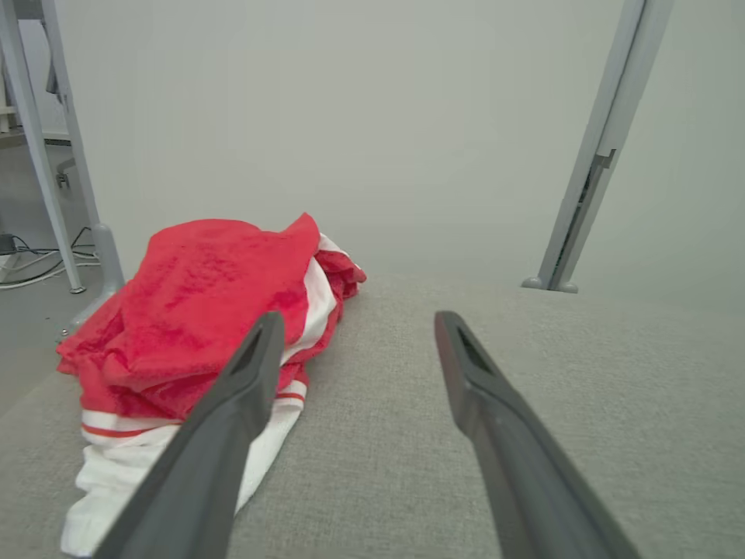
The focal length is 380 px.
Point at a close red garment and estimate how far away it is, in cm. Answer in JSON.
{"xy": [225, 270], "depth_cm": 24.5}
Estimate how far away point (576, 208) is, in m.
0.710
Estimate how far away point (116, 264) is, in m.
0.877
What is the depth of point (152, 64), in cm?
66.7
